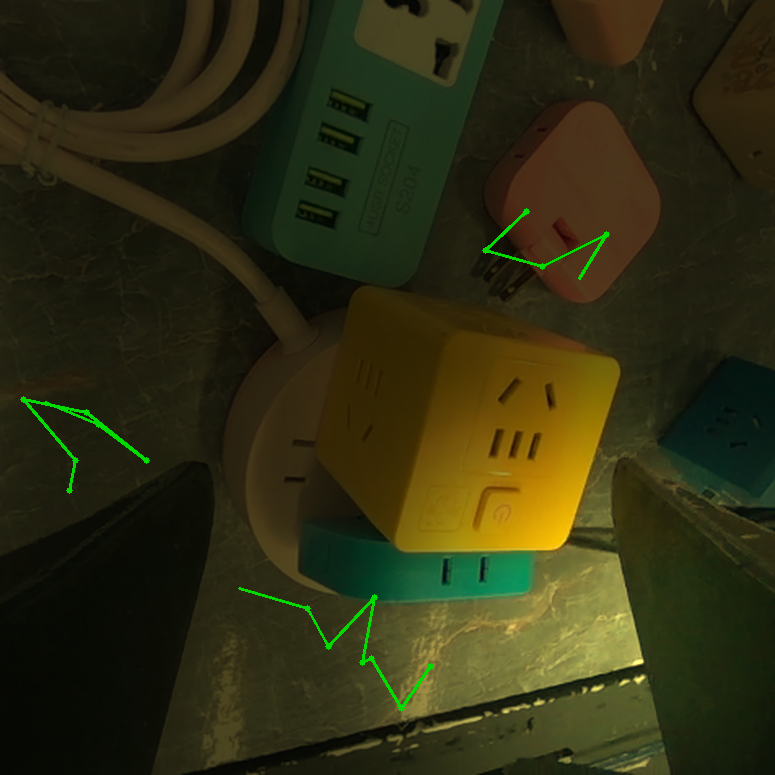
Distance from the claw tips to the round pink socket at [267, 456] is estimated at 8 centimetres.
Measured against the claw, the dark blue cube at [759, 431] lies right.
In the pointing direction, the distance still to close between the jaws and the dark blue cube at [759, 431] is 10 centimetres.
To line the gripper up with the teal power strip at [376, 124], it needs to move 1 centimetre left.
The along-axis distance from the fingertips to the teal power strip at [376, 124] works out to 10 centimetres.
